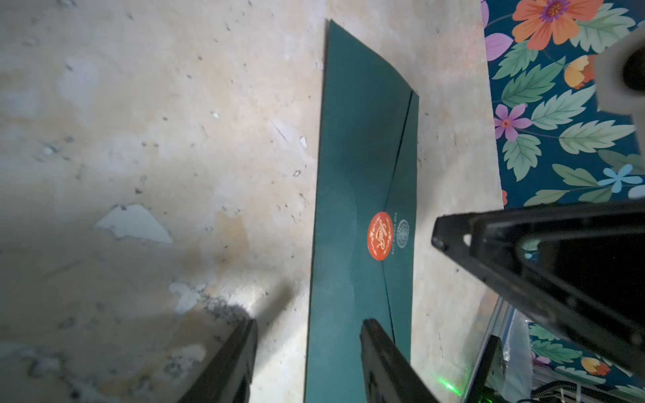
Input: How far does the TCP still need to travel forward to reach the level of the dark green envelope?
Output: Around 3.5 cm
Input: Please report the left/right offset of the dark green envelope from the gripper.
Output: 2.9 cm right
